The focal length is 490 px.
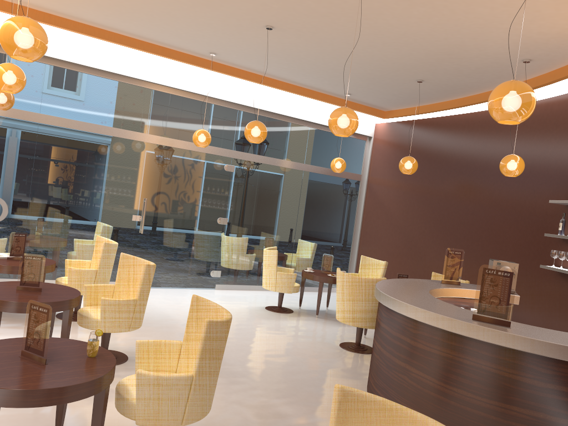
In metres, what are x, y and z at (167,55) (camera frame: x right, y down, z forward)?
(-1.86, -2.53, 7.89)

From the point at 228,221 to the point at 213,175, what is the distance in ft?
3.03

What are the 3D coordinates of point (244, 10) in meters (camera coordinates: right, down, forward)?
(-0.47, -2.43, 5.89)

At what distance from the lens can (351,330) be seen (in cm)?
744

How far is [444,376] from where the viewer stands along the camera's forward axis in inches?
143

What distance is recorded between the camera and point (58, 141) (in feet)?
25.0

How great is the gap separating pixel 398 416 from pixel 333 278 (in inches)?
235

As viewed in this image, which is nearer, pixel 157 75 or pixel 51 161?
pixel 51 161

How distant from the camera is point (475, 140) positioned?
27.9 feet

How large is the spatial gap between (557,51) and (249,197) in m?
5.58

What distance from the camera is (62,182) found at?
7720mm

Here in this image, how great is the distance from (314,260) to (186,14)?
18.9 feet

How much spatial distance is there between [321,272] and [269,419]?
4593 millimetres

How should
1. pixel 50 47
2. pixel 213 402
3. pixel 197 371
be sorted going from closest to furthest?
1. pixel 197 371
2. pixel 213 402
3. pixel 50 47

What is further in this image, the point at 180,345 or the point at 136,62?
the point at 136,62

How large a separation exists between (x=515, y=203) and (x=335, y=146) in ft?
13.2

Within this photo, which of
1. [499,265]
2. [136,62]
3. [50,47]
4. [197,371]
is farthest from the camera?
[136,62]

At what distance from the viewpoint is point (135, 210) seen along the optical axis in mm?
8355

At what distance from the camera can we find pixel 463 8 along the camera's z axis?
16.6ft

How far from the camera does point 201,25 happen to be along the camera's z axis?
6.61m

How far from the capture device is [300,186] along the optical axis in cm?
1008

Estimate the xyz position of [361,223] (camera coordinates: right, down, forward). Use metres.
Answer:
(1.73, 0.24, 10.92)

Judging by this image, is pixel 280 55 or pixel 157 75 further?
pixel 157 75
